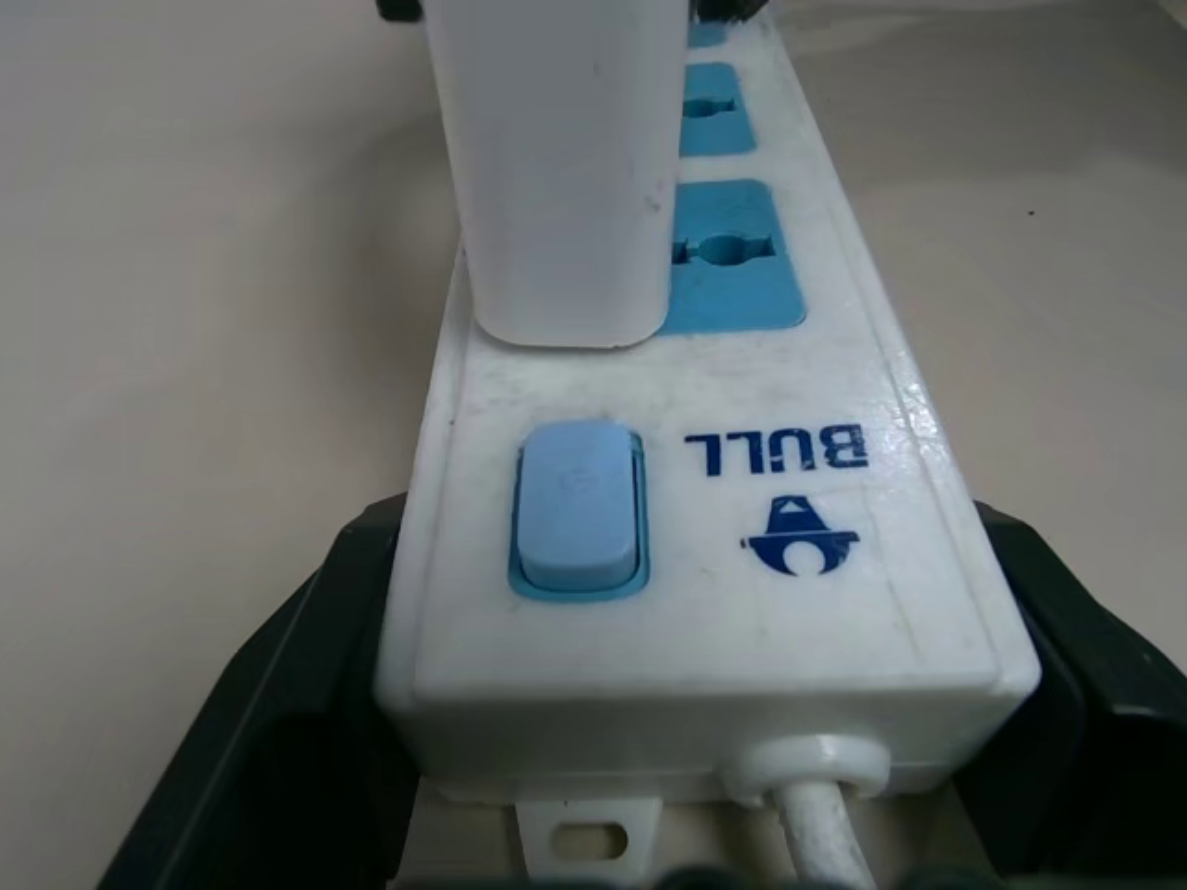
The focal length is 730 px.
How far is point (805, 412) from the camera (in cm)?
7.8
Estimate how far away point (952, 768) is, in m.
0.072
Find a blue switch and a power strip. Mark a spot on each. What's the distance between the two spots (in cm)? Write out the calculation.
Blue switch: at (579, 542), depth ≈ 6.6 cm
Power strip: at (822, 631), depth ≈ 6.2 cm
Offset in the image plane ≈ 2.2 cm
Depth offset = 6.6 − 6.2 = 0.4 cm
Straight-line distance = √(offset in the image plane² + depth offset²) = √(2.2² + 0.4²) = 2.2 cm
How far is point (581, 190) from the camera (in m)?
0.070
